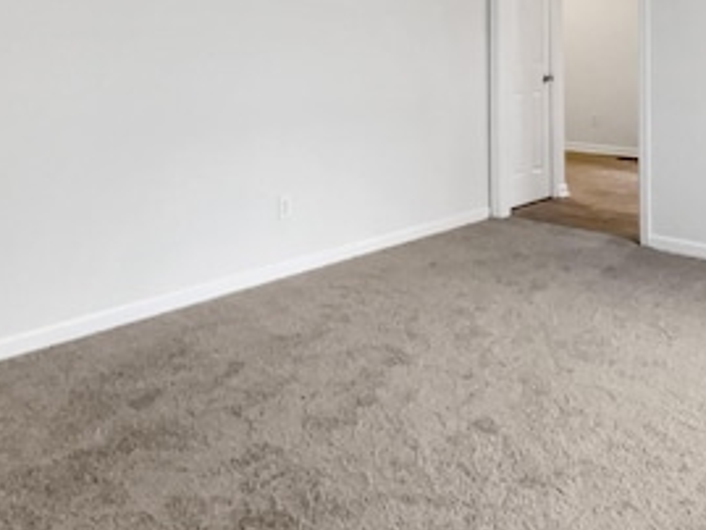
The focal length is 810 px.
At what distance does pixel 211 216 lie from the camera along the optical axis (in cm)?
403

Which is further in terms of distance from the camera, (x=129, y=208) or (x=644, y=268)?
(x=644, y=268)

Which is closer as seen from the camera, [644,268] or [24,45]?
[24,45]

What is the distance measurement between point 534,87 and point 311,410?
4.06 meters

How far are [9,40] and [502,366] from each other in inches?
91.6

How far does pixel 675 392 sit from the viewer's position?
293 centimetres

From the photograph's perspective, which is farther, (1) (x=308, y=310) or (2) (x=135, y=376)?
(1) (x=308, y=310)

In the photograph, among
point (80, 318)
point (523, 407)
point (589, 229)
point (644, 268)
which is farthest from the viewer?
point (589, 229)

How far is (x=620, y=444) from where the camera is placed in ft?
8.45

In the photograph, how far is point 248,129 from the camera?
411cm

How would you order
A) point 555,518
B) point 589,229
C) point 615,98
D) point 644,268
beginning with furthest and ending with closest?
point 615,98 → point 589,229 → point 644,268 → point 555,518

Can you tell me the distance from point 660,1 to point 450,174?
1.71 meters

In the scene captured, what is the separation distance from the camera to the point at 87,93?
3.43 meters

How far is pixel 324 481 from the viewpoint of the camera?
240 centimetres

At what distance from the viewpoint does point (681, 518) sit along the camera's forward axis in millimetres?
2186

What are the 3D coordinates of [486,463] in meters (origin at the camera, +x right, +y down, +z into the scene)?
(0.40, 0.57, 2.49)

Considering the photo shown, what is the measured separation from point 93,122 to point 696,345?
271cm

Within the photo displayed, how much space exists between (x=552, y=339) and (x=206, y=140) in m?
1.87

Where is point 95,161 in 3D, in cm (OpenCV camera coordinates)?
(-112, -46, 352)

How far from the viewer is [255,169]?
4.19 metres

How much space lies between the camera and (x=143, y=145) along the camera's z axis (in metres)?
3.68

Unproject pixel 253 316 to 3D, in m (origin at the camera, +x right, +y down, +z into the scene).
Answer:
(-0.46, 0.22, 3.83)

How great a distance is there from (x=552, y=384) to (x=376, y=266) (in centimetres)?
175
